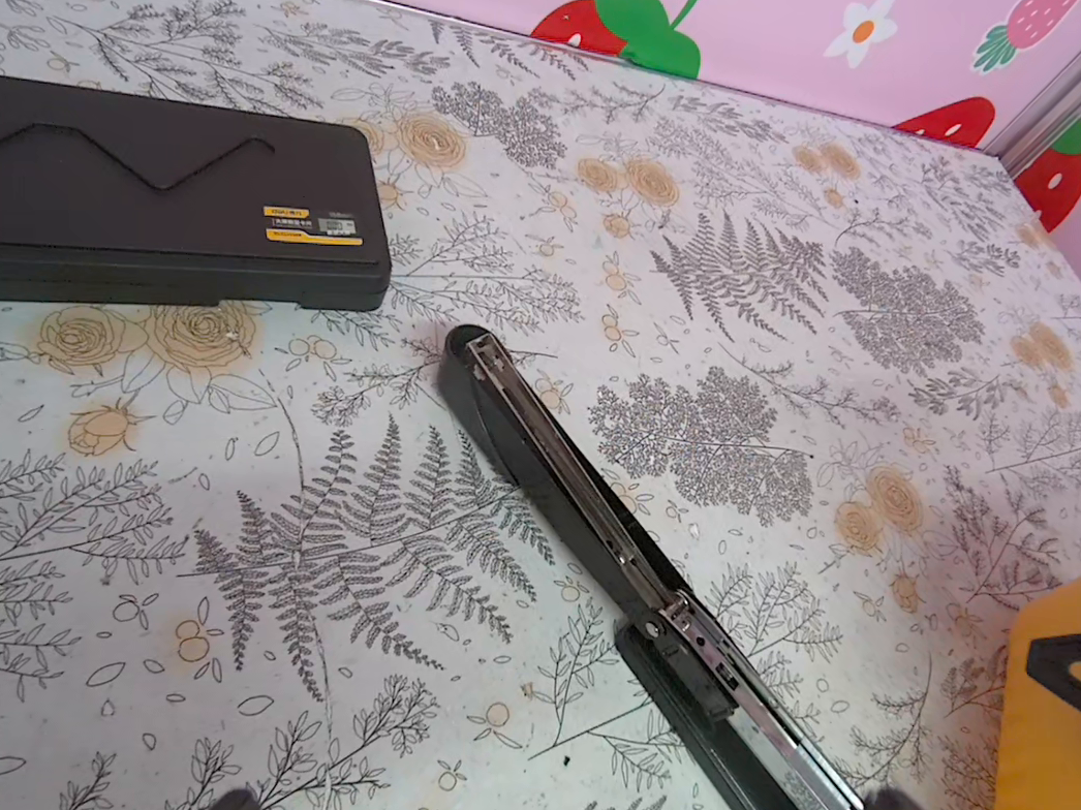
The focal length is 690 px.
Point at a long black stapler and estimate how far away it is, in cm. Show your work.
Pixel: (637, 596)
Opposite edges: (632, 672), (711, 614)
Size in the image = √((711 - 632)² + (672 - 614)²) = 98 px
Actual size ≈ 3.9 cm
Distance from the camera = focal length · actual size / size in the image = 690 · 3.9 / 98 = 27.5 cm
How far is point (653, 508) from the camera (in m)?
0.33
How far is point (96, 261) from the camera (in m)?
0.26
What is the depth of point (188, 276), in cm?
27.5
